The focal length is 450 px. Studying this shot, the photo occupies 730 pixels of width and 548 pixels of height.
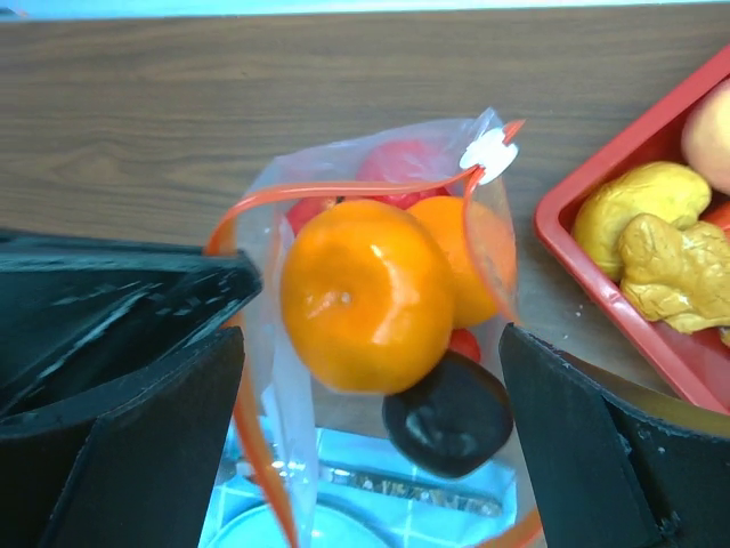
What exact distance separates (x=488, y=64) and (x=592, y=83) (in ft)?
0.276

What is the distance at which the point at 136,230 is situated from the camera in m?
0.436

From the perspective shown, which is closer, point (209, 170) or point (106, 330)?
point (106, 330)

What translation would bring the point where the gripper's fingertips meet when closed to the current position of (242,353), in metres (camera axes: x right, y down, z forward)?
(-0.043, 0.006, 0.000)

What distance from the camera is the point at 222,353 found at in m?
0.130

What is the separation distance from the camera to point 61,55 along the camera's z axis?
1.550 feet

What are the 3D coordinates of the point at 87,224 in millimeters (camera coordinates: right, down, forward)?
(-290, -57, 450)

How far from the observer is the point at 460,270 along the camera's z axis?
22.5 cm

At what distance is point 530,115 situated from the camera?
0.363 meters

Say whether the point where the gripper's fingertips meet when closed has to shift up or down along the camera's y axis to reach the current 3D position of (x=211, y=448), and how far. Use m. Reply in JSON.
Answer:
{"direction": "down", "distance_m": 0.027}

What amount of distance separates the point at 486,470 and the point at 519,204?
211 mm

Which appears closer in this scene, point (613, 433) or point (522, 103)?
point (613, 433)

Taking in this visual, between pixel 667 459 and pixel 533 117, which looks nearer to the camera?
pixel 667 459

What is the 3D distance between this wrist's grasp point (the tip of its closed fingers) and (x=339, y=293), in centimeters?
3.9

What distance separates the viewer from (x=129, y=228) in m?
0.438

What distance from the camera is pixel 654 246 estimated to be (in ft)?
0.878

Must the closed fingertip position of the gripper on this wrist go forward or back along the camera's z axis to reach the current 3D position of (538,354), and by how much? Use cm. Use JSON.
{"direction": "back", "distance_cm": 3.4}

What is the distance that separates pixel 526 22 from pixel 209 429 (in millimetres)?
396

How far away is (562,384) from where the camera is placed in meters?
0.100

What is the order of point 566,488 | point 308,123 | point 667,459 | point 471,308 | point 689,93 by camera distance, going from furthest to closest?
point 308,123
point 689,93
point 471,308
point 566,488
point 667,459

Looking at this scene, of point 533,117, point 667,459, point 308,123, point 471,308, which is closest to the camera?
point 667,459

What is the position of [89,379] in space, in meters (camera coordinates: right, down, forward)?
(-0.082, 0.028, 0.128)

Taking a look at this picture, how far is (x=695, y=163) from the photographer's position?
289mm

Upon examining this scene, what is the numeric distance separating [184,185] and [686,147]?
16.18 inches

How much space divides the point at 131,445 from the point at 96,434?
12mm

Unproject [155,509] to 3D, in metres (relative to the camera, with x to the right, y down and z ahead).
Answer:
(-0.045, 0.047, 0.091)
